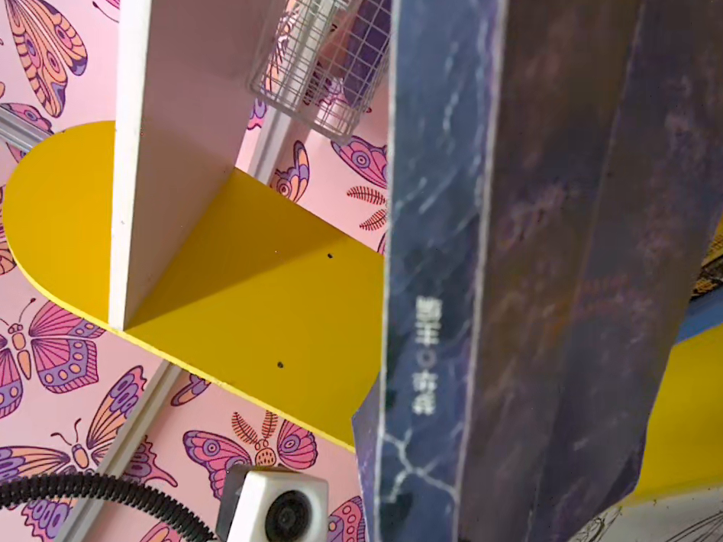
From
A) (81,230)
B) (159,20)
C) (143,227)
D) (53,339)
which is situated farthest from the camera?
(53,339)

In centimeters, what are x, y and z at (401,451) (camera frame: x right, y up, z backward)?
(0.6, -2.4, -7.2)

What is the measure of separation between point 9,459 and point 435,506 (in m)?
0.814

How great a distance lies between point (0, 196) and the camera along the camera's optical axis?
2.784 ft

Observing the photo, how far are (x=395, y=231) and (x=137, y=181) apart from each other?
254 millimetres

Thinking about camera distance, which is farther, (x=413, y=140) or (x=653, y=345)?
(x=653, y=345)

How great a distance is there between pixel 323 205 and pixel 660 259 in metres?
0.657

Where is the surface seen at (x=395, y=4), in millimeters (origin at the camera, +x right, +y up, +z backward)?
(4, 28, -58)

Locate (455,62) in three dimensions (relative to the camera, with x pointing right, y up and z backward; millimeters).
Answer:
(11, 22, -59)

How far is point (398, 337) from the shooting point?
6.8cm

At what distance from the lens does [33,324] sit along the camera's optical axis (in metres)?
0.790

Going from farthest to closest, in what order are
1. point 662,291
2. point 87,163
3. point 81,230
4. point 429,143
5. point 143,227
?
point 87,163 → point 81,230 → point 143,227 → point 662,291 → point 429,143

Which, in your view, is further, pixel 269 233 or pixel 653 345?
pixel 269 233

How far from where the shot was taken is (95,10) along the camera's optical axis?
66.5 cm

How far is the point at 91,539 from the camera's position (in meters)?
0.701

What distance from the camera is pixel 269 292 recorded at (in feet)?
1.656

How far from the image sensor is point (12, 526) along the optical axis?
2.239 ft

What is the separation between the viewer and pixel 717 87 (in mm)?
120

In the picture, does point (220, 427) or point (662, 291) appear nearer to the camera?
point (662, 291)

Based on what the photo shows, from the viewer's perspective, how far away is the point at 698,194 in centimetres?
13.4

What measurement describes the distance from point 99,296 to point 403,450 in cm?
43.1

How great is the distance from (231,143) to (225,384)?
0.196 metres

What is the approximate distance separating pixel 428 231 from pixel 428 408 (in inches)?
0.90
